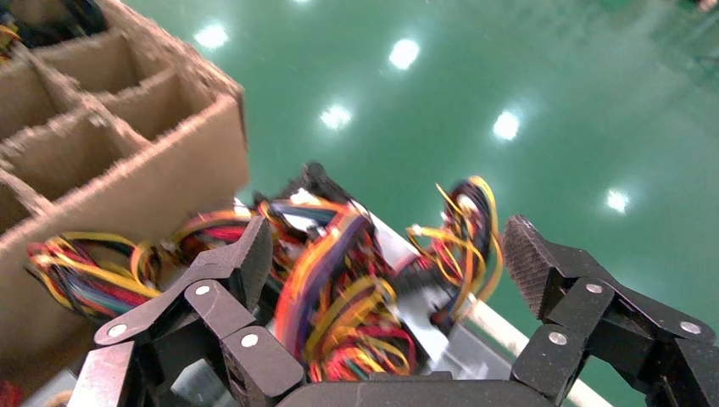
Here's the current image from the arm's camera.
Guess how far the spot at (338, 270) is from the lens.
approximately 286 mm
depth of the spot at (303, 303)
approximately 248 mm
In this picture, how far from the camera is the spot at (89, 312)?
approximately 259 mm
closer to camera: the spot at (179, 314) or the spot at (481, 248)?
the spot at (179, 314)
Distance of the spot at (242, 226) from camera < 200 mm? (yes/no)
no
